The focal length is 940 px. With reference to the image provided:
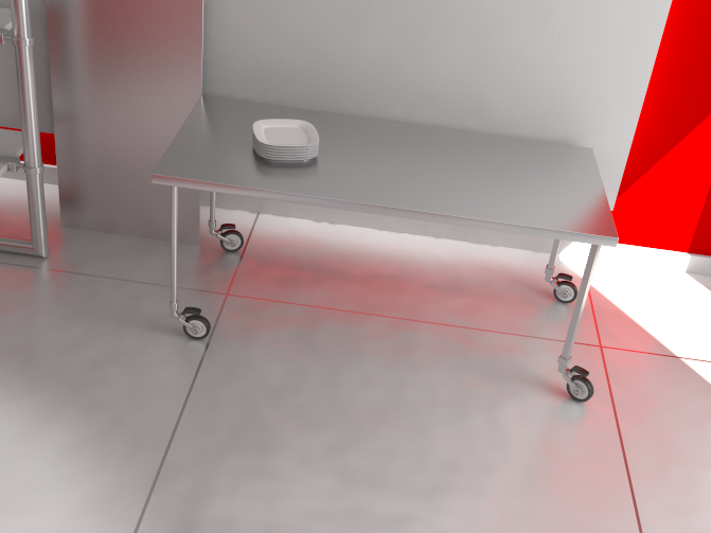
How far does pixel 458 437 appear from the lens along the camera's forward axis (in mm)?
3181

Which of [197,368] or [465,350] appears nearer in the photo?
[197,368]

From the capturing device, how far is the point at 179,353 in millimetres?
3409

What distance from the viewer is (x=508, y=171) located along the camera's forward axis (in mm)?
3403

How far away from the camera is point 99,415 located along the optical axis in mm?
3091

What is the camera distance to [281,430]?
3119mm

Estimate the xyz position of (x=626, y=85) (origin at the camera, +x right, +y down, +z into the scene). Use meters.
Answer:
(1.04, -0.69, 3.57)

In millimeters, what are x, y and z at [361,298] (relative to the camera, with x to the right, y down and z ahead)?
(26, 129, 3832)

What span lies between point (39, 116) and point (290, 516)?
2.05 m

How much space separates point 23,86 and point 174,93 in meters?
0.56

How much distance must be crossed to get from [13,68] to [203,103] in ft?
2.67

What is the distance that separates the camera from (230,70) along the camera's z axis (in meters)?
3.69

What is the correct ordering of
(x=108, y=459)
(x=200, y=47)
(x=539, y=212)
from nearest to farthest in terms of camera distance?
(x=108, y=459) < (x=539, y=212) < (x=200, y=47)

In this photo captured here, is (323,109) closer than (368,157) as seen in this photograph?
No

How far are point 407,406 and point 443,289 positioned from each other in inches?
31.2

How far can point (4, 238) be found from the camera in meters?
3.82

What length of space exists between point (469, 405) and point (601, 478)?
0.51m

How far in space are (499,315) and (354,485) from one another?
3.85 feet

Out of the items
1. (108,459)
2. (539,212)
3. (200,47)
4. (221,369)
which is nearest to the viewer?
(108,459)

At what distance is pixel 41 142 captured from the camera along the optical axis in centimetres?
427

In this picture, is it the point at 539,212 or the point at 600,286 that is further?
the point at 600,286

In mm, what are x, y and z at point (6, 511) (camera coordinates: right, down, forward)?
(-1001, 703, 2718)

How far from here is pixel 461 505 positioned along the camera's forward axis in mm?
2914
